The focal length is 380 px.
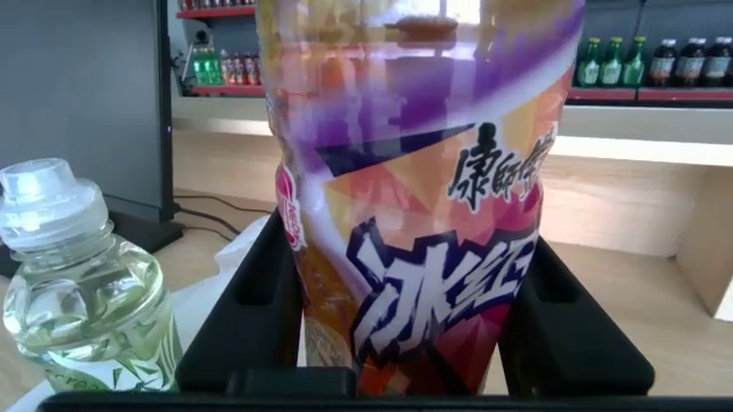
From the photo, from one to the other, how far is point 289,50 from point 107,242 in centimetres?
16.2

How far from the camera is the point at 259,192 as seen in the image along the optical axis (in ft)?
2.093

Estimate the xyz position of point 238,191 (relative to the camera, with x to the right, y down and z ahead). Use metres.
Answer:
(-0.220, -0.028, 0.653)

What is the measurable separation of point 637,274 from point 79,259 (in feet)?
1.687

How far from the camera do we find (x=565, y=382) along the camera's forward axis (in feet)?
0.209

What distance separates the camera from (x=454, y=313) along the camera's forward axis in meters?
0.077

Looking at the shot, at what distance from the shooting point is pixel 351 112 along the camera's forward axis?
0.199 feet

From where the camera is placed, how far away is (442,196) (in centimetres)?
6.5

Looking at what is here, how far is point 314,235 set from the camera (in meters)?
0.075

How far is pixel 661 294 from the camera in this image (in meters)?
0.399

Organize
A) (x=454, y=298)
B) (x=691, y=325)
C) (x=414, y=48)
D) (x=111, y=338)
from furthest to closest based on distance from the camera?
(x=691, y=325), (x=111, y=338), (x=454, y=298), (x=414, y=48)

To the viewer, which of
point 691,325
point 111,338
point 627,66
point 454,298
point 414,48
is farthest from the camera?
point 627,66

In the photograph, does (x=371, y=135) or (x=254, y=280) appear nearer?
(x=371, y=135)

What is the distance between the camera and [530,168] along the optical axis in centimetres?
6.9

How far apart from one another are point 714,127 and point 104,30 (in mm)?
590

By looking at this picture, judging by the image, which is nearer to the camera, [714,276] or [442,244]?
[442,244]

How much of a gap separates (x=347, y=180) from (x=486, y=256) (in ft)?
0.099

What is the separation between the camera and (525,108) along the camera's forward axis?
62 mm

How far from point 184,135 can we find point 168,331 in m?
0.513

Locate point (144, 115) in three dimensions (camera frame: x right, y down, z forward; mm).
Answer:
(-215, -91, 366)

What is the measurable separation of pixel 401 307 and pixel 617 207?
1.557 ft

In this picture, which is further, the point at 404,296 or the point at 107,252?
the point at 107,252

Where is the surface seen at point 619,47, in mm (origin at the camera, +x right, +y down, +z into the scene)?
(1036, -660, 1538)
